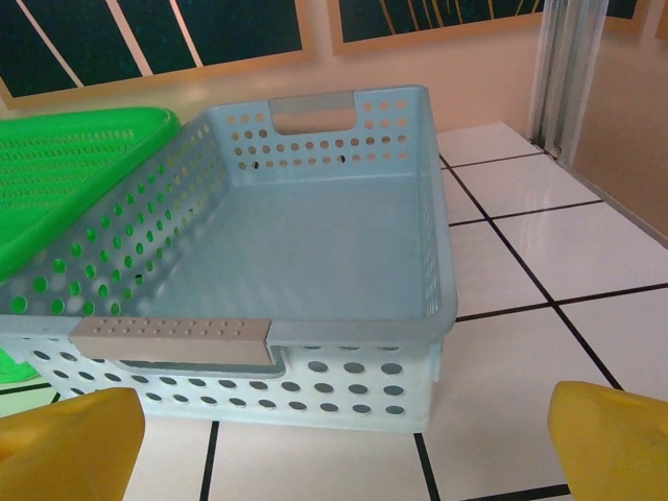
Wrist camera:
- Which sits nearest the claw tips: the green basket at 61,161 or the pale blue basket at 314,234? Reply in plain English.
- The pale blue basket is the nearer one.
